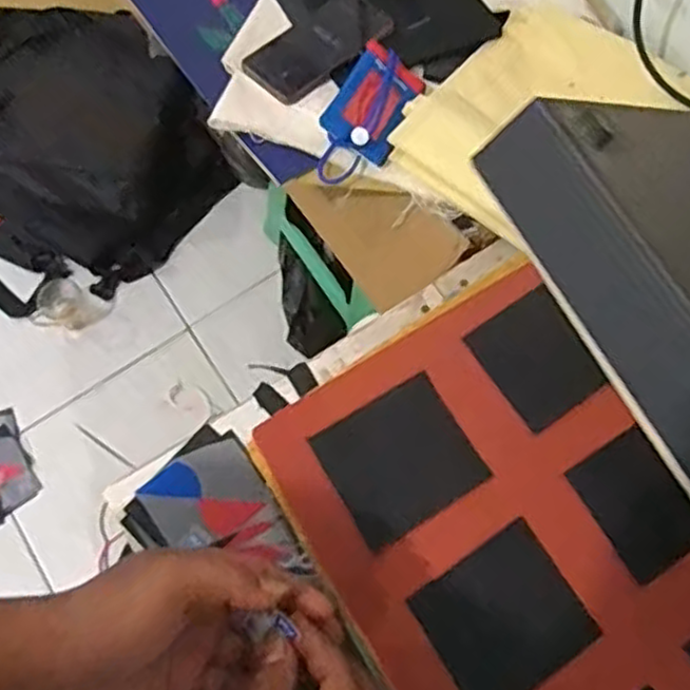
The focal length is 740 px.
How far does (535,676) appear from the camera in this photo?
1.635ft

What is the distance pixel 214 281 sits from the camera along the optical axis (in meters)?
1.358

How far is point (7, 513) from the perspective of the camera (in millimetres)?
1249

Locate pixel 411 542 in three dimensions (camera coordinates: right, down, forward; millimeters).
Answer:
(46, 134, 523)

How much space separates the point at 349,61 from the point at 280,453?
45.0 centimetres

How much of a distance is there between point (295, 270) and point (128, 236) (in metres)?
0.317

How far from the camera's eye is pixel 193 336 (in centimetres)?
132.5

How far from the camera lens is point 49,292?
1.327 meters

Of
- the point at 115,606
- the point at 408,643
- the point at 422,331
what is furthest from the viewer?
the point at 422,331

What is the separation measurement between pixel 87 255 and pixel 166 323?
7.50 inches

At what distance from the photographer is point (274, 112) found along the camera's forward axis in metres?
0.756

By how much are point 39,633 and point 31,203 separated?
3.699 feet

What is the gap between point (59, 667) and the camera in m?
0.348

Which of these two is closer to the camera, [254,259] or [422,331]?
[422,331]

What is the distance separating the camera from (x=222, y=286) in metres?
1.356

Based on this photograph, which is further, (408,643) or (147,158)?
(147,158)

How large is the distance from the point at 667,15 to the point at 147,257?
3.150 ft

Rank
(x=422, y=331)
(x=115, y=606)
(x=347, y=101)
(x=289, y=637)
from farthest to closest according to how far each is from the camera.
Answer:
(x=347, y=101) > (x=422, y=331) > (x=289, y=637) > (x=115, y=606)

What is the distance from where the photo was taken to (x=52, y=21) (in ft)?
4.618

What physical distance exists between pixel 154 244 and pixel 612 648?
1080mm

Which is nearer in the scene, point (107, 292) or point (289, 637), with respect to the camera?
point (289, 637)

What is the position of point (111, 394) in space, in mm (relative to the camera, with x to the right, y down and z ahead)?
(-399, 81, 1294)

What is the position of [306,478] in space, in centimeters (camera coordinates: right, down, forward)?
(-2.7, 9.2, 53.0)
